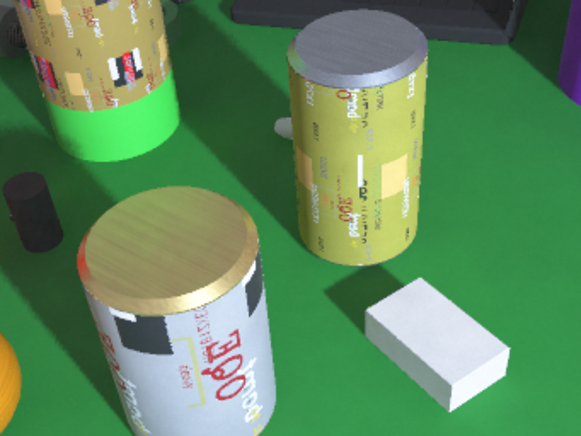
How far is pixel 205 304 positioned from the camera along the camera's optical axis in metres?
0.322

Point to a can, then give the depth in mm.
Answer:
(358,133), 417 mm

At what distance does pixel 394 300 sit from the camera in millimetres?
433

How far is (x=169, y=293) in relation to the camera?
0.321m

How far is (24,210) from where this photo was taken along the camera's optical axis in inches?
19.01

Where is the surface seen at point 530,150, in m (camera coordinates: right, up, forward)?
(0.145, 0.040, 0.547)

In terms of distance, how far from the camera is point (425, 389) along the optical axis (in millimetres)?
415

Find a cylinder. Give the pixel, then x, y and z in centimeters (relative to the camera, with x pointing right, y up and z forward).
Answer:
[33, 212], at (-14.7, 0.3, 48.5)

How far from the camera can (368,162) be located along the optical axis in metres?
0.428

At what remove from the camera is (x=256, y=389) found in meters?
0.376

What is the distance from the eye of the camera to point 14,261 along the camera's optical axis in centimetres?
50.1
